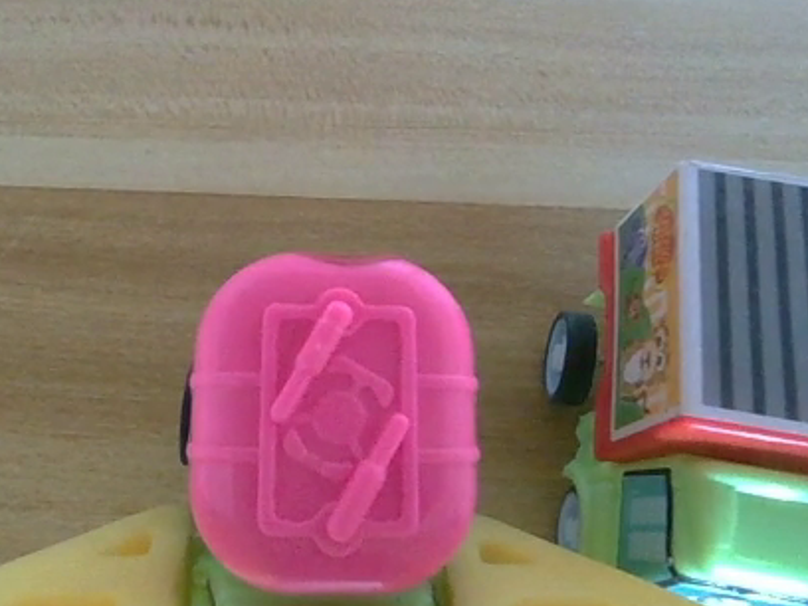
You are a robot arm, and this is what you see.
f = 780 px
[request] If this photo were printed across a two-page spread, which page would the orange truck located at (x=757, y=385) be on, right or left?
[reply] Right.
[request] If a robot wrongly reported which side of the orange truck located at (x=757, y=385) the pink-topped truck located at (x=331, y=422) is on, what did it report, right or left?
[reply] Right.
